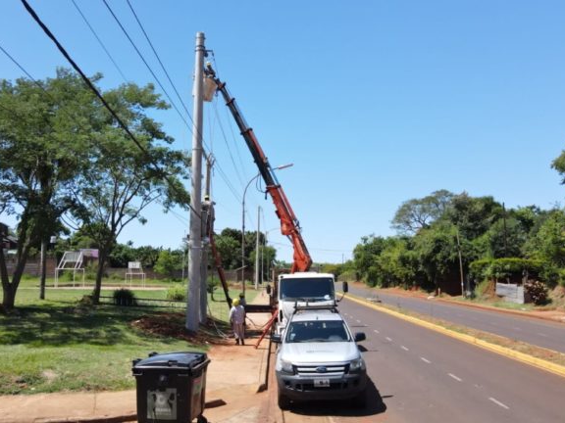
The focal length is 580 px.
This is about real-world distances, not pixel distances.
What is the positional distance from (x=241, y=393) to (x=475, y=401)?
4.51 meters

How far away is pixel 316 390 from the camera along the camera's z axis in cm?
994

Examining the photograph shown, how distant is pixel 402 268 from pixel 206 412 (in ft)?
233

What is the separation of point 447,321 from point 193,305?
14987mm

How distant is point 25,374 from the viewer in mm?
11648

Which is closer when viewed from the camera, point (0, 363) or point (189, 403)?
point (189, 403)

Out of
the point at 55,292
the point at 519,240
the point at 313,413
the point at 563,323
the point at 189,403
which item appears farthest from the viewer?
the point at 519,240

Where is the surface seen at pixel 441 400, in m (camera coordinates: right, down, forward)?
(2.88, 3.44, 10.69)

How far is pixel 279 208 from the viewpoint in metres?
27.2

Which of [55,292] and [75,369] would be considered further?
[55,292]

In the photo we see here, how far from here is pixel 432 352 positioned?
17.5 m

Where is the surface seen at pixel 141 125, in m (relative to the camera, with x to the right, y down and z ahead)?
(-6.13, -3.74, 24.84)

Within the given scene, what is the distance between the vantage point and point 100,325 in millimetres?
19220

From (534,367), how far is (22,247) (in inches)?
726

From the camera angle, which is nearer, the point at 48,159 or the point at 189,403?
the point at 189,403

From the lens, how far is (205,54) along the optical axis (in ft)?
72.3

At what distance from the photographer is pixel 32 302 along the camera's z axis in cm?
2740

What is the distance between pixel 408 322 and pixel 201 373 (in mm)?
22253

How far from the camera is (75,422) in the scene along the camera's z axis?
9063mm

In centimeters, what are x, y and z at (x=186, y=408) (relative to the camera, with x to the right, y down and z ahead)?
(-138, 285, 827)

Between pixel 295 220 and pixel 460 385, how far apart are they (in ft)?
51.5

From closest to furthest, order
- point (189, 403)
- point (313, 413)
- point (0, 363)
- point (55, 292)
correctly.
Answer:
point (189, 403)
point (313, 413)
point (0, 363)
point (55, 292)

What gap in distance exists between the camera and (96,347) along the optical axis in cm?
1505
